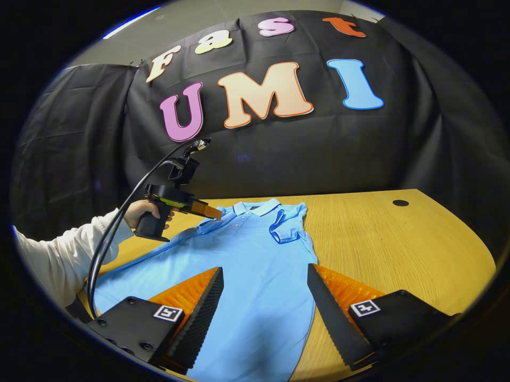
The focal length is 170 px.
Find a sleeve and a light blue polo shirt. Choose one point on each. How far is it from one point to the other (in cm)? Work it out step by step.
Sleeve: pixel (286, 228), depth: about 37.3 cm
Light blue polo shirt: pixel (253, 243), depth: about 35.7 cm
Difference in the image plane: about 8.0 cm
Depth difference = 37.3 - 35.7 = 1.6 cm
Total distance = sqrt(difference in the image plane^2 + depth difference^2) = sqrt(8.0^2 + 1.6^2) = 8.2 cm
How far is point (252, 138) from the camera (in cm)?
62.8
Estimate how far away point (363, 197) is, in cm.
51.8
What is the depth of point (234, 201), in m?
0.706
